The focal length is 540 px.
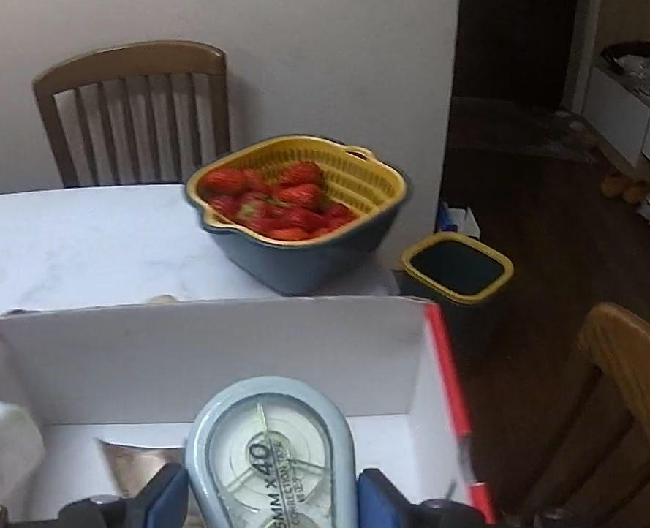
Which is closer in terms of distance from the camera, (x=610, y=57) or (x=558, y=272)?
(x=558, y=272)

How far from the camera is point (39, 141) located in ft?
4.182

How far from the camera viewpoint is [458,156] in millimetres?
2358

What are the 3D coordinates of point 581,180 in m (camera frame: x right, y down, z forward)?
(1.175, -0.414, 2.298)

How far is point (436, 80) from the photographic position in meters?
1.261

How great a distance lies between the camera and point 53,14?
1082 mm

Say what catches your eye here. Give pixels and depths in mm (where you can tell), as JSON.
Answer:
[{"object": "small shiny scrap", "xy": [134, 463]}, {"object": "wooden chair", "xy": [134, 108], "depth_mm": 1215}, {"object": "pale blue correction tape", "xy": [273, 503], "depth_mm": 130}]

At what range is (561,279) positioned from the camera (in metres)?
1.715

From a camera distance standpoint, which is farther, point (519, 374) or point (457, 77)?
point (457, 77)

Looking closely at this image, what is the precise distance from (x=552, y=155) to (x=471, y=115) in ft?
1.466

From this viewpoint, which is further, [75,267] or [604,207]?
[604,207]

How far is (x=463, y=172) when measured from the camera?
88.98 inches

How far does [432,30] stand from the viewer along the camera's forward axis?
118.3 cm

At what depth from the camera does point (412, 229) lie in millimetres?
1538

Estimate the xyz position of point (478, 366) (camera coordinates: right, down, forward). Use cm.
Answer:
(40.8, 26.0, 138.5)

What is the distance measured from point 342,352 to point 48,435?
226mm

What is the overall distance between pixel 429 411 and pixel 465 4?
2.694m

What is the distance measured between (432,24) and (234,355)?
1090 mm
